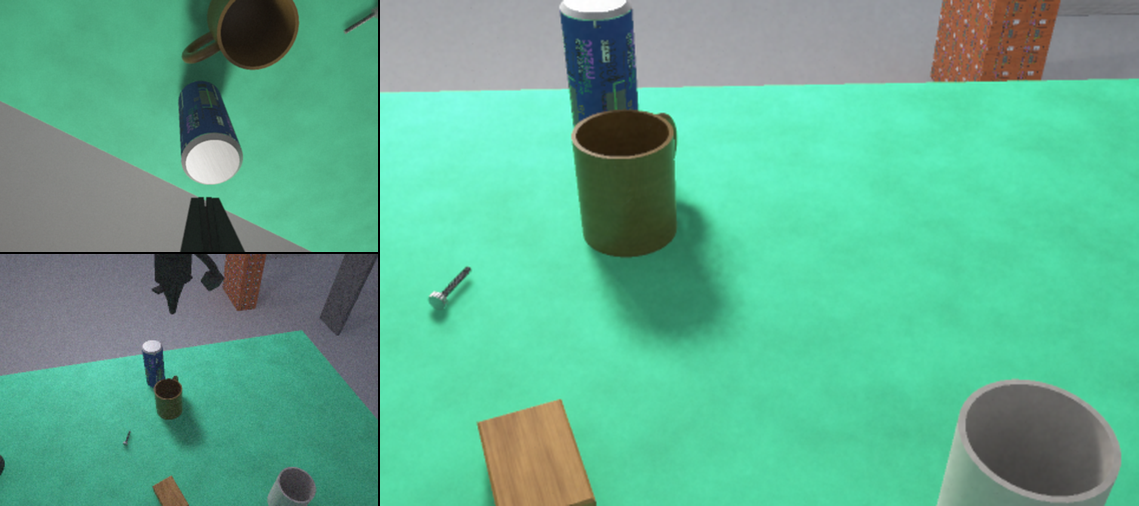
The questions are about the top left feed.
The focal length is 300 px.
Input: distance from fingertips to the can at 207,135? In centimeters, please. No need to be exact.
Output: 12
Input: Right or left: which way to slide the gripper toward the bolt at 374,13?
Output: right
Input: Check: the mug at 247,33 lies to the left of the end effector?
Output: Nope
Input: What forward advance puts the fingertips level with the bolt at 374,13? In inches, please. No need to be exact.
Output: 10
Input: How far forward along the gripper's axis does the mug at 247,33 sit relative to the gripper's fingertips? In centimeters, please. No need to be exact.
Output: 24
